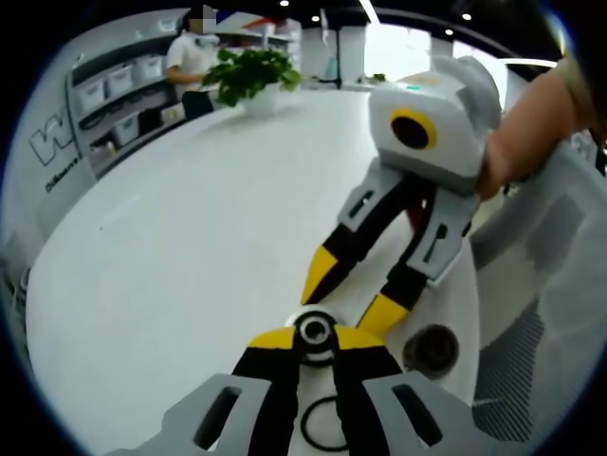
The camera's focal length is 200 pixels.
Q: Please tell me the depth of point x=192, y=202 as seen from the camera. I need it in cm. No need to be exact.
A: The camera is 26 centimetres from point x=192, y=202.
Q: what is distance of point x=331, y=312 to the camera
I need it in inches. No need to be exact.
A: Roughly 5 inches.
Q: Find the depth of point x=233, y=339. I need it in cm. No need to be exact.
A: The camera is 13 centimetres from point x=233, y=339.
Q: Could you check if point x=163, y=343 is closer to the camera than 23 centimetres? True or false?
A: True.
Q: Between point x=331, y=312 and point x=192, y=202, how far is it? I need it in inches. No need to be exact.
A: My estimate is 10 inches.
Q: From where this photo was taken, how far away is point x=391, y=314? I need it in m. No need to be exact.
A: 0.11 metres or so.
